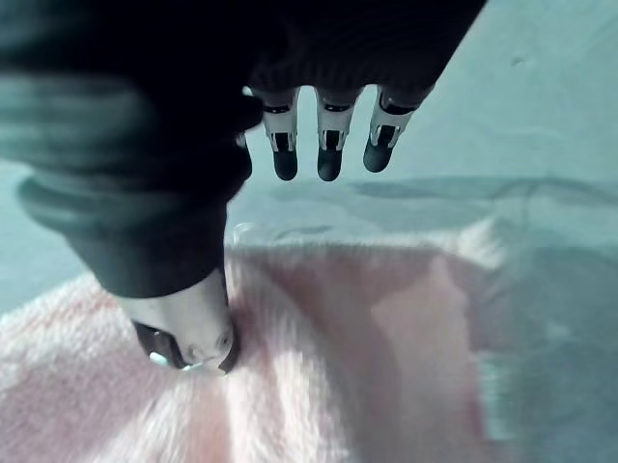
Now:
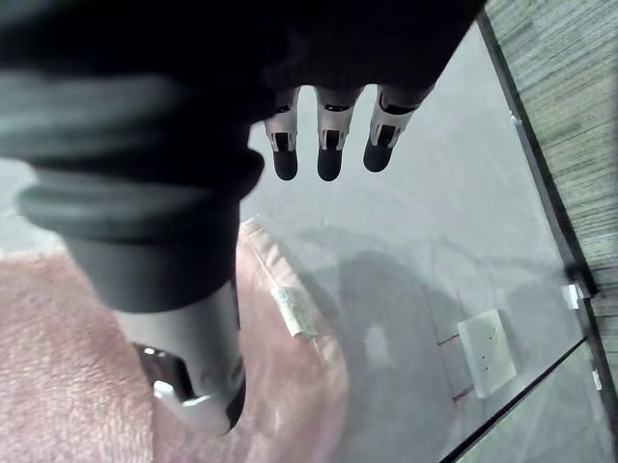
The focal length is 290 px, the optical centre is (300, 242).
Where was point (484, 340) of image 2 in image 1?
out of view
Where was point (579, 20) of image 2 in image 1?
out of view
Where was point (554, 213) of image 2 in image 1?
out of view
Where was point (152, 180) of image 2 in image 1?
on the gripper
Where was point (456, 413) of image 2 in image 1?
out of view
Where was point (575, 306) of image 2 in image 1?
out of view
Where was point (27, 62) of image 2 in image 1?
on the gripper
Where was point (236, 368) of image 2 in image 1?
on the gripper
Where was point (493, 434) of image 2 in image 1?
out of view
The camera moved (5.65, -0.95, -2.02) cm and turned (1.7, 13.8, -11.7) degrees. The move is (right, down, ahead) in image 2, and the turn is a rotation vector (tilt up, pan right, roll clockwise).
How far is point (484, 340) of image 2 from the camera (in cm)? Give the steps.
Match in image 1: out of view, so can't triangulate
Depth by eye ≈ 33.8 cm
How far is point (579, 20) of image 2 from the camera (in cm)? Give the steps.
Match in image 1: out of view, so can't triangulate
Depth by eye ≈ 49.7 cm
